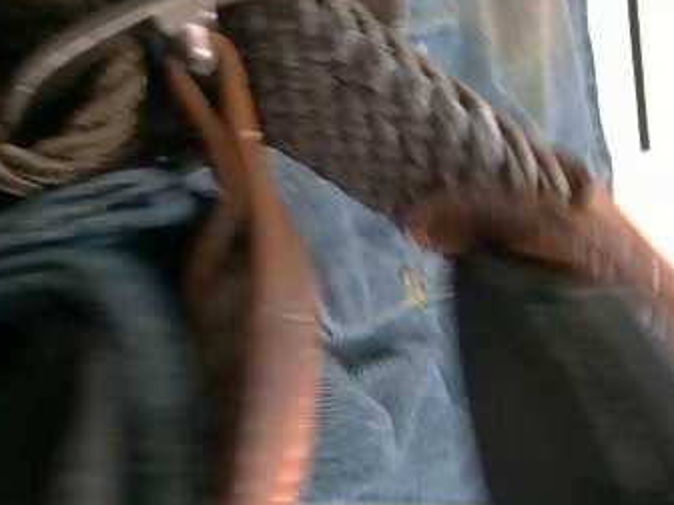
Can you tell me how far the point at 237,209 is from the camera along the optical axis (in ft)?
0.281

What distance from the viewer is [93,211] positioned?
3.21 inches

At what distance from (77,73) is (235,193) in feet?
0.069

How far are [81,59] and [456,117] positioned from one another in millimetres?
41

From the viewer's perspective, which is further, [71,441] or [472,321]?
[472,321]

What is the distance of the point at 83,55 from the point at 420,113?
3.7cm

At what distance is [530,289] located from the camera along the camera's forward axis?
0.083 m

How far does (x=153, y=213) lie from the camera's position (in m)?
0.085

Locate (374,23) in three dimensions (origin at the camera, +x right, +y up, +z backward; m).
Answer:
(0.004, 0.026, -0.092)

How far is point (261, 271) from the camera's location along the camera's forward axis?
81 millimetres

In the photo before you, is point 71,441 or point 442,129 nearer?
point 71,441

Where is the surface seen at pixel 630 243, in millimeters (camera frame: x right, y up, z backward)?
(31, 1, -88)

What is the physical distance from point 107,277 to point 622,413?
4.9cm

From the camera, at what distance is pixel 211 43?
0.087 meters

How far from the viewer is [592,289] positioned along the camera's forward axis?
83 millimetres

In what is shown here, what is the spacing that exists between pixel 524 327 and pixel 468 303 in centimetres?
1.4

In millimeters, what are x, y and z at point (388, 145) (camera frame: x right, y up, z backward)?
(6, 12, -92)

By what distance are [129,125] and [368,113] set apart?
2.7 cm

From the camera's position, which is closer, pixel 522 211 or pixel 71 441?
pixel 71 441

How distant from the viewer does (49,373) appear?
0.070 metres

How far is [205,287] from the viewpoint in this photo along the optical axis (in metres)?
0.081
